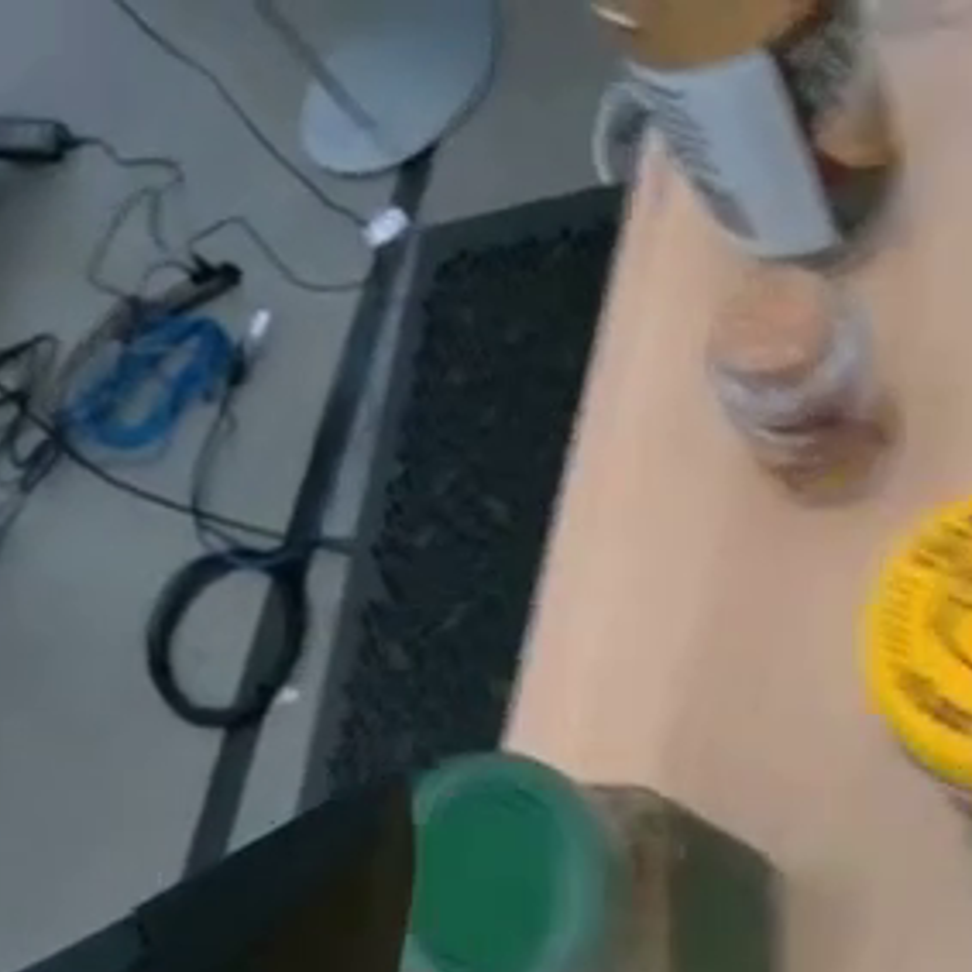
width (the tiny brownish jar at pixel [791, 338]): 3.7 cm.
